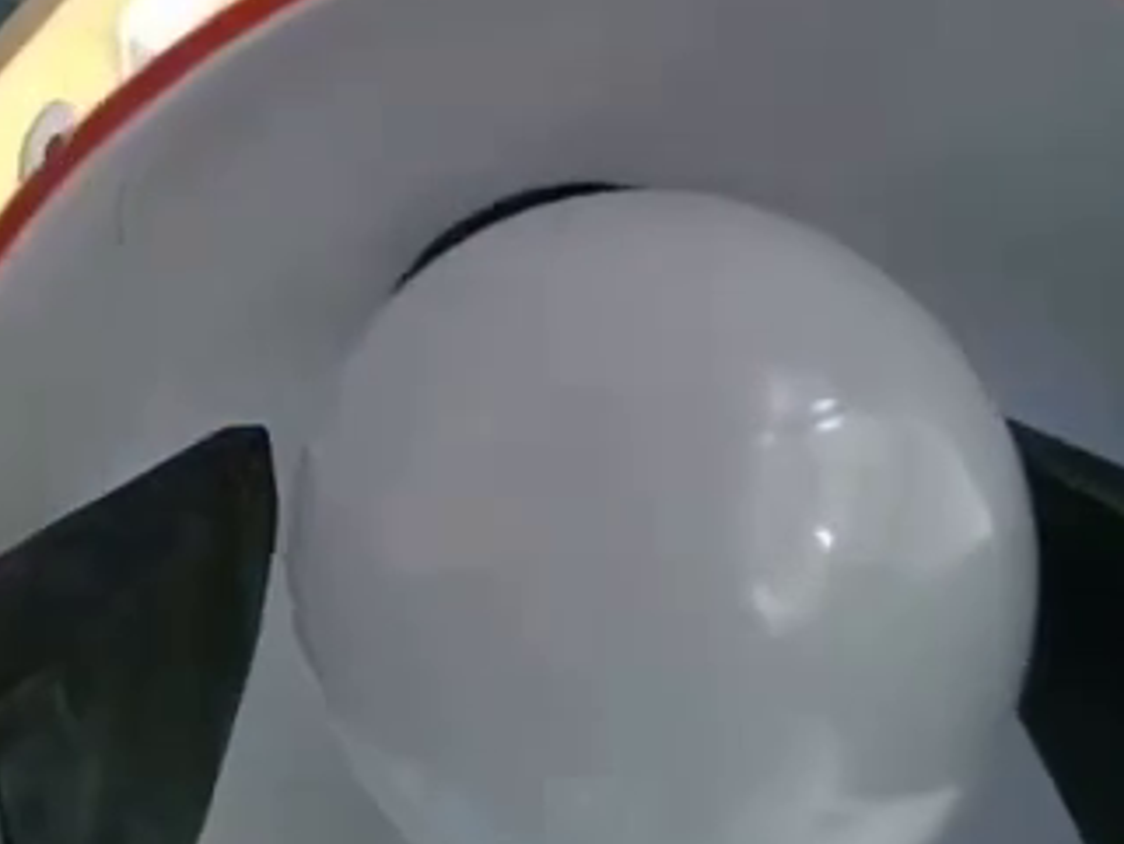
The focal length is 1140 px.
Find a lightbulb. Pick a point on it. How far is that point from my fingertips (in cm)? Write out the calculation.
Where the fingertips would meet: pixel (600, 479), depth ≈ 10.9 cm
Lightbulb: pixel (660, 548), depth ≈ 8.2 cm
Forward = object depth − fingertip depth = 8.2 − 10.9 = -2.7 cm
Right of the fingertips ≈ 0.2 cm
Down from the fingertips ≈ 0.0 cm
Total distance = √(forward² + right² + down²) = √((-2.7)² + 0.2² + 0.0²) = 2.7 cm
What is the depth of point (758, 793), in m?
0.083
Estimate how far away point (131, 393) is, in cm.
10.0
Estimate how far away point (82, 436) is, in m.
0.099
